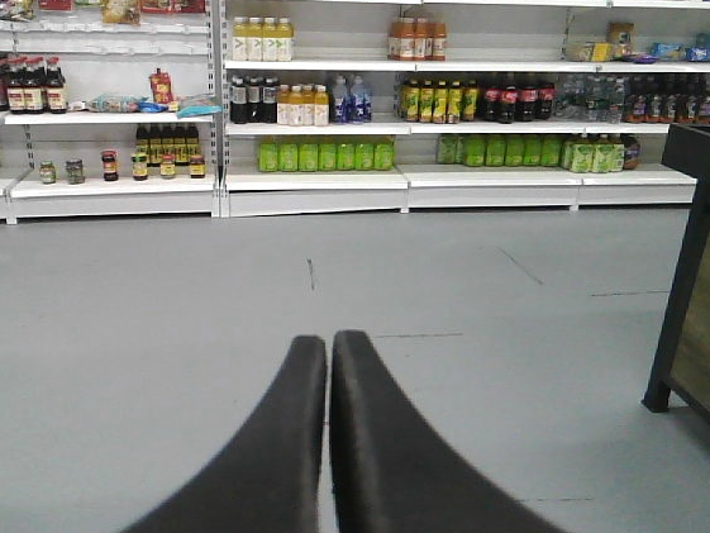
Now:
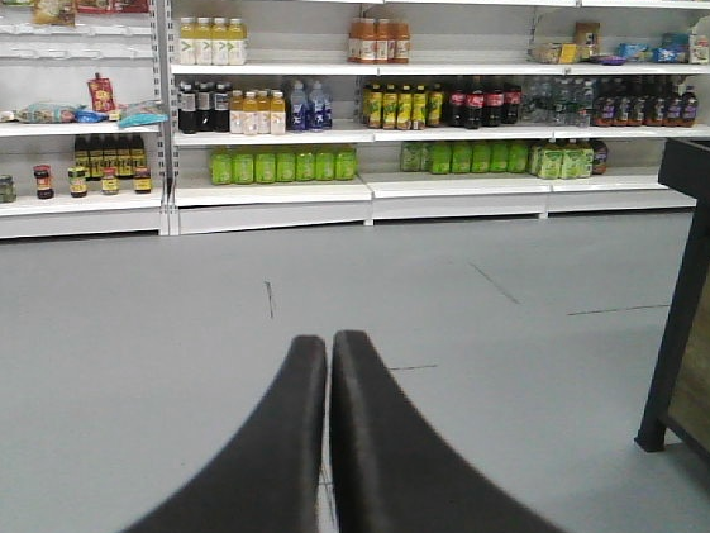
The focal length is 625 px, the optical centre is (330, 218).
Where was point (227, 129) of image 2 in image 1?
[274, 121]
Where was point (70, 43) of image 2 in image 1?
[134, 40]
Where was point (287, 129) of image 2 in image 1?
[330, 121]
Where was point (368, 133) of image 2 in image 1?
[406, 126]
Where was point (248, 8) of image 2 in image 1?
[296, 8]
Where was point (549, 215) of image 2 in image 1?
[580, 208]
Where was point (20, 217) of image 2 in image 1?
[89, 196]
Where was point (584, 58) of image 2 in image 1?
[616, 57]
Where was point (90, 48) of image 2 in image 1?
[152, 45]
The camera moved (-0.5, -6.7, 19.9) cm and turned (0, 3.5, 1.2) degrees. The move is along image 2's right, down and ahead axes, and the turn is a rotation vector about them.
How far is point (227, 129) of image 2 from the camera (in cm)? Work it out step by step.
In image 1: (274, 121)
Lens distortion: small
Corrected for the turn = (274, 121) rotated by (0, -3.5, -1.2) degrees = (233, 122)
Shift in y = 122 - 129 = -7 px, too small to triangulate
Depth ≈ 274.3 cm
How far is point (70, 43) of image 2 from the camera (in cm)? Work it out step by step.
In image 1: (134, 40)
Lens distortion: small
Corrected for the turn = (134, 40) rotated by (0, -3.5, -1.2) degrees = (87, 41)
Shift in x = 87 - 70 = 17 px
Pixels from centre = 87 - 330 = -243 px
Depth = (focal length × move right - pixels from centre × move ahead) / shift = (625 × (-0.5) - (-243) × 19.9) / 17 = (-312.5 - (-4835.7)) / 17 = 4523.2 / 17 = 266.1 cm
